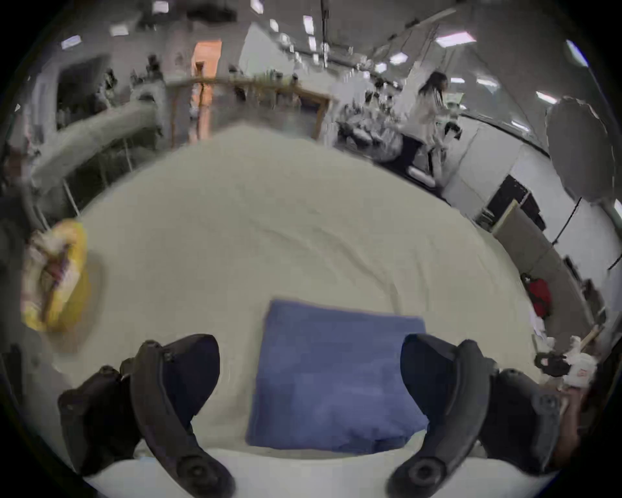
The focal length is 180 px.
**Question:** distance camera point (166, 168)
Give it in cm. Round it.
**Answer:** 40

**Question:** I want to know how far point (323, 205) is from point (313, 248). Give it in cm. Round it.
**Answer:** 16

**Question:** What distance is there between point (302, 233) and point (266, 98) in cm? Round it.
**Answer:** 630

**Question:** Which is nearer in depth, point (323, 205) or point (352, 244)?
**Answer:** point (352, 244)

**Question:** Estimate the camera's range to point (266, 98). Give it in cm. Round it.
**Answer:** 436

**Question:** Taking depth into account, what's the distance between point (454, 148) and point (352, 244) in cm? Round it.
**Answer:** 393

